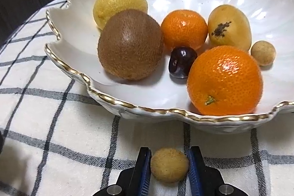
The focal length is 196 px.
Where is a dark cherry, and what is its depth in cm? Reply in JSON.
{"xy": [182, 62], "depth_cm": 15.9}
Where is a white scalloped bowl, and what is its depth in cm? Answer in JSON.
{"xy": [286, 22], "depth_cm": 19.3}
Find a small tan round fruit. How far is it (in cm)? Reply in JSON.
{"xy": [169, 165], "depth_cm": 11.3}
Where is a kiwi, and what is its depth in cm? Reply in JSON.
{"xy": [129, 48], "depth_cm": 14.4}
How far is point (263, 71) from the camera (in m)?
0.177
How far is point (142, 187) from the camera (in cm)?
8.6
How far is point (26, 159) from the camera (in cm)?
13.6
